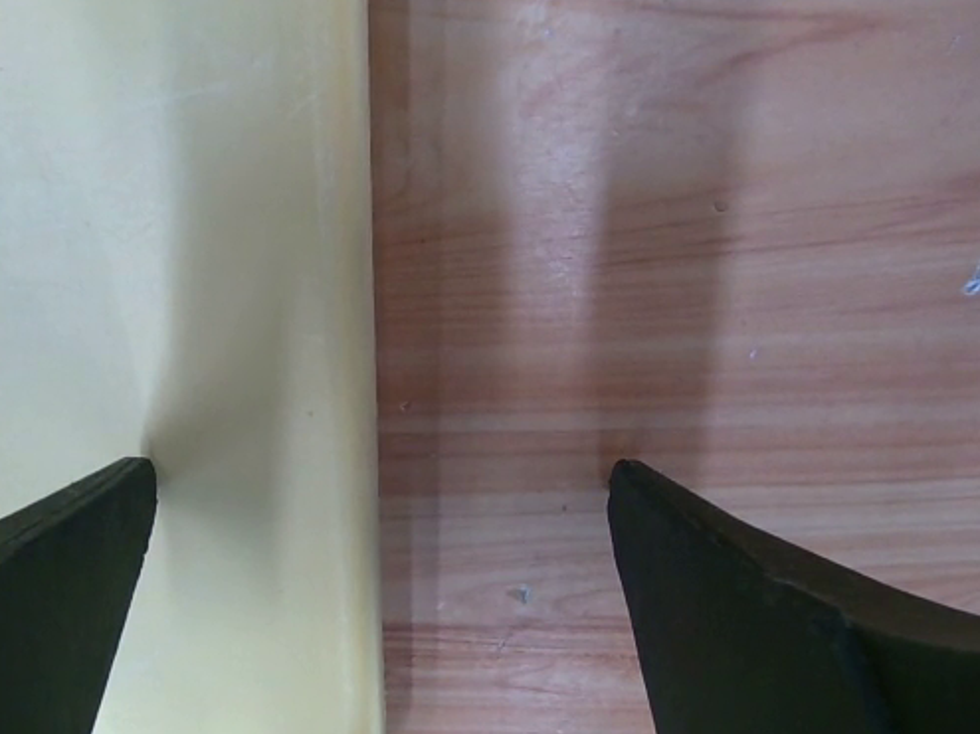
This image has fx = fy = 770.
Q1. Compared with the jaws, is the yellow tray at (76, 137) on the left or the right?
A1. Left.

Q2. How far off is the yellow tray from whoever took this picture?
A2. 128 millimetres.

